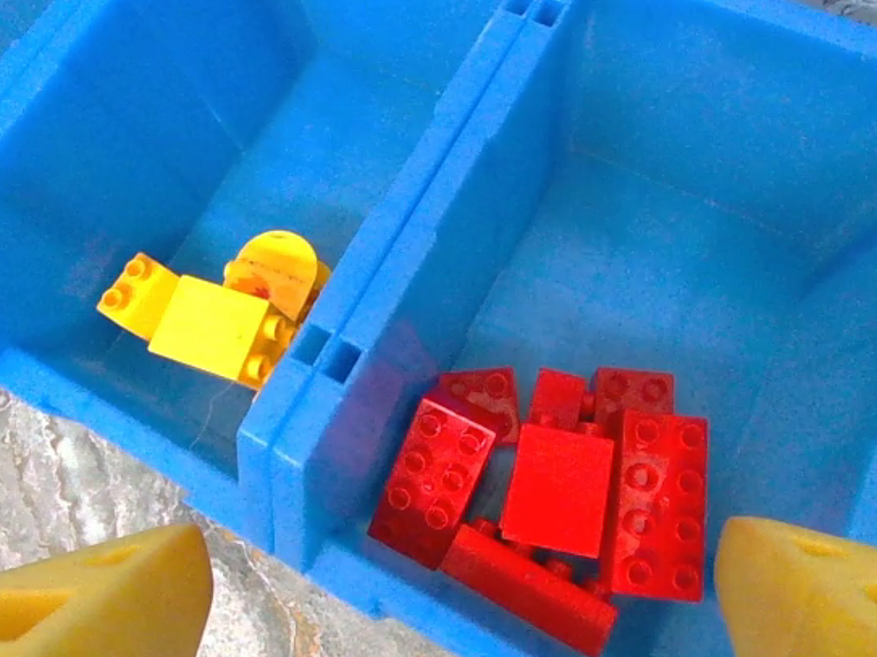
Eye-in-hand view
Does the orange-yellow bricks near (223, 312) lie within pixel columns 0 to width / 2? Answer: Yes
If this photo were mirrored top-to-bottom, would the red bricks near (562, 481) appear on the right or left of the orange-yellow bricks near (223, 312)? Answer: Right
